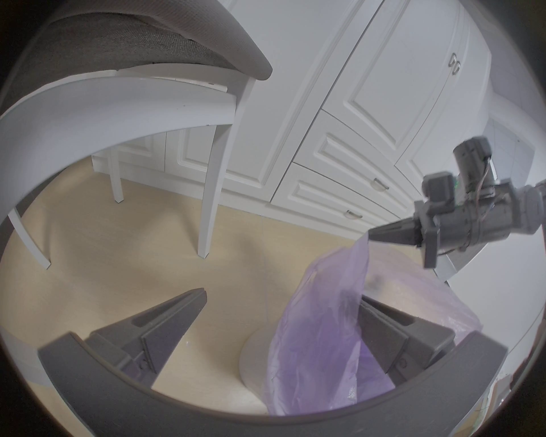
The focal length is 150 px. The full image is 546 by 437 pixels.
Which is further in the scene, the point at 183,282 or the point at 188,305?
the point at 183,282

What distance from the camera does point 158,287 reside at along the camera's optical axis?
10.90 inches

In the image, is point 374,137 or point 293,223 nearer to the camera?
point 374,137

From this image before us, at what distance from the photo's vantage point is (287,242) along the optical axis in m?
0.58

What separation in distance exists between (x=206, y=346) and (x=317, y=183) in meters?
0.58

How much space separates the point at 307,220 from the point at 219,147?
1.749ft

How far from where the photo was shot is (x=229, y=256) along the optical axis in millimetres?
429

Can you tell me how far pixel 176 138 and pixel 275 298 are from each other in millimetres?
559

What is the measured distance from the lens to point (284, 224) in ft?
2.13

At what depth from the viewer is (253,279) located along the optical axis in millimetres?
409

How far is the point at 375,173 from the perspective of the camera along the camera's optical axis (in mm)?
501

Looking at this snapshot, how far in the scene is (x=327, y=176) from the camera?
0.51m

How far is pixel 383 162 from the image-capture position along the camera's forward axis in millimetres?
465

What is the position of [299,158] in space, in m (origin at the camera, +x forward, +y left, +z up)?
(0.451, -0.083, 0.197)

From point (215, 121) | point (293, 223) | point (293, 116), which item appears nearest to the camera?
point (215, 121)

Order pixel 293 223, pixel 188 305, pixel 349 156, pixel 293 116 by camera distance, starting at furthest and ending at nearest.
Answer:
pixel 293 223
pixel 349 156
pixel 293 116
pixel 188 305

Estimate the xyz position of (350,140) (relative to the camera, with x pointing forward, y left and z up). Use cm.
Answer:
(41.1, -25.2, 25.7)

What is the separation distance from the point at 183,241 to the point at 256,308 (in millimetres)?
281

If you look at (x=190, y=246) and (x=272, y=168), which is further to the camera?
(x=272, y=168)

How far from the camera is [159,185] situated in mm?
475

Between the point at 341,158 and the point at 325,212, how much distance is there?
0.821ft

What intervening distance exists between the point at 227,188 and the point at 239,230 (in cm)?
15.4

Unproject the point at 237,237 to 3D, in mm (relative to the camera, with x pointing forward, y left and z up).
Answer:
(494, 121, -64)
